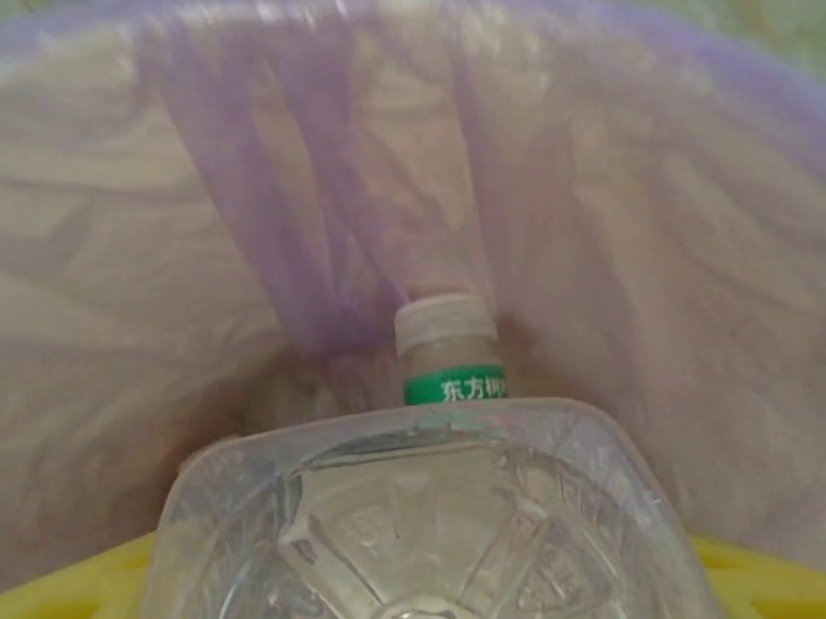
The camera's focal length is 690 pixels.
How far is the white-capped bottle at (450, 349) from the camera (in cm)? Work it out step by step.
Real size ≈ 3.6 cm
Edge pixels: (400, 357), (497, 342)
Apparent size = sqrt((497 - 400)^2 + (357 - 342)^2) = 98 px
Depth = focal length * real size / apparent size = 690 * 3.6 / 98 = 25.3 cm
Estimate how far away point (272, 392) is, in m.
0.35
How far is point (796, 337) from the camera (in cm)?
14.6
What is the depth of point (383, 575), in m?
0.07
